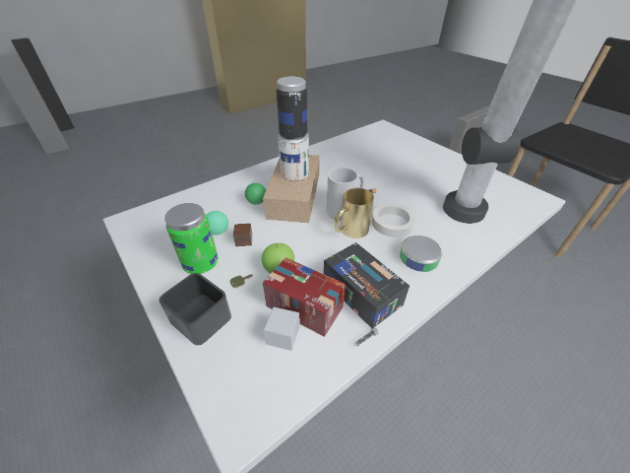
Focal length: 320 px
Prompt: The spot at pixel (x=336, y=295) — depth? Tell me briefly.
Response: About 55.1 cm from the camera.

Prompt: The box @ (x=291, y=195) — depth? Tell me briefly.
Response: About 77.5 cm from the camera.

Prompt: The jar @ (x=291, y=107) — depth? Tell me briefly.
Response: About 69.5 cm from the camera.

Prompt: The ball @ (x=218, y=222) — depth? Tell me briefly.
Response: About 73.2 cm from the camera.

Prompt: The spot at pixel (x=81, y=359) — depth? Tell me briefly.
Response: About 121.3 cm from the camera.

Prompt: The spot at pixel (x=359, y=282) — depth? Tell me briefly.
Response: About 58.6 cm from the camera.

